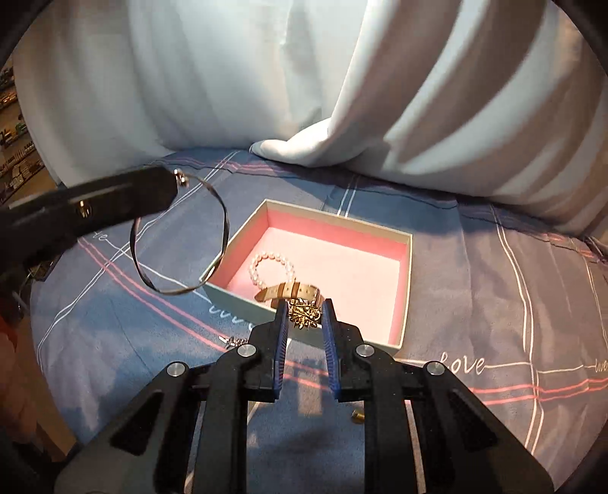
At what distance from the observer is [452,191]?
1.191 ft

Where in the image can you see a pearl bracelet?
(272, 270)

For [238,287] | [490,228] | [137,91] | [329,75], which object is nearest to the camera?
[238,287]

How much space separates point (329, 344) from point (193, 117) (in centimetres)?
58.4

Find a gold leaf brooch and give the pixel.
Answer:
(304, 315)

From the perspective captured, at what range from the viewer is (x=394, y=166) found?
13.19 inches

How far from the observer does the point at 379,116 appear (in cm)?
26.6

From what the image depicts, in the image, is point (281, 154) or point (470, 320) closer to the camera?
point (470, 320)

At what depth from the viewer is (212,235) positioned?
32.8 cm

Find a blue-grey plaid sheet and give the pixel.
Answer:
(494,304)

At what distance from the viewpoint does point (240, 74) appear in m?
0.346

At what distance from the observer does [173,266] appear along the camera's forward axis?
0.285m

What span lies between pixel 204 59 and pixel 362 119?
0.325 meters

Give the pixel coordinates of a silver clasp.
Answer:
(232, 342)

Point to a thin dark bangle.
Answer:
(224, 228)

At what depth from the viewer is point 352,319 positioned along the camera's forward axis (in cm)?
23.9

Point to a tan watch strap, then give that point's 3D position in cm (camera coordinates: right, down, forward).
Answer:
(289,291), at (-1.1, 3.9, 20.0)

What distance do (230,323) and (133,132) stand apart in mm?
635

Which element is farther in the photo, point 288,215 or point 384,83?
point 288,215

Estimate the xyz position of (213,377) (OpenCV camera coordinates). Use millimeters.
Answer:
(-28, 41, 61)

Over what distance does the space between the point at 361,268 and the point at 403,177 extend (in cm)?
18.2

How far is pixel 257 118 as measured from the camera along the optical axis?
0.442m

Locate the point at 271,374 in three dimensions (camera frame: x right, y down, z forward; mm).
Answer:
(-10, 42, 68)
